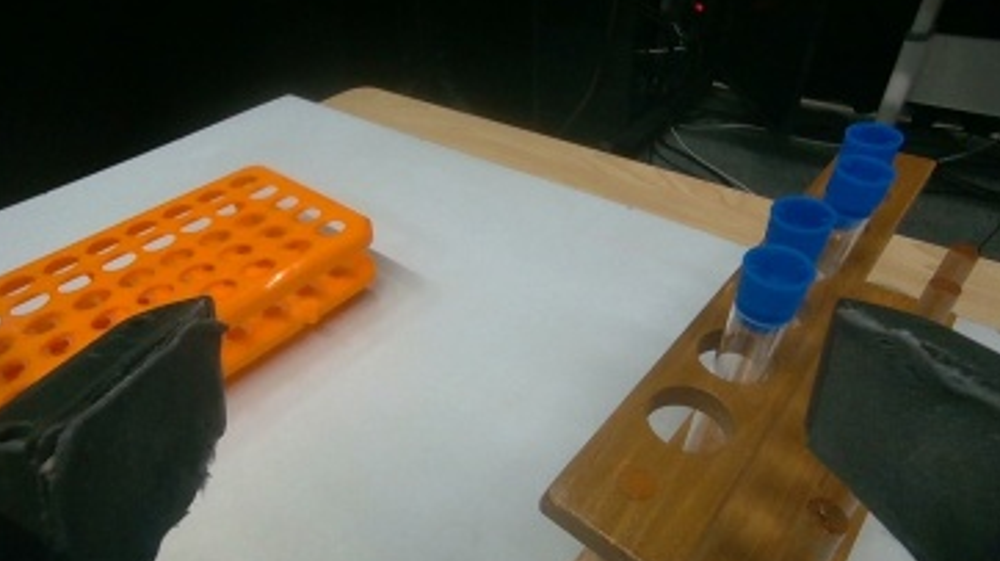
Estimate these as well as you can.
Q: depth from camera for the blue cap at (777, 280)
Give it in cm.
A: 15.3
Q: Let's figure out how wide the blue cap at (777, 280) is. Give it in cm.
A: 1.5
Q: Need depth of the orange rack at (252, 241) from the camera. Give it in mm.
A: 322
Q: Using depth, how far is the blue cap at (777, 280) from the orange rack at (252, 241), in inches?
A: 10.0
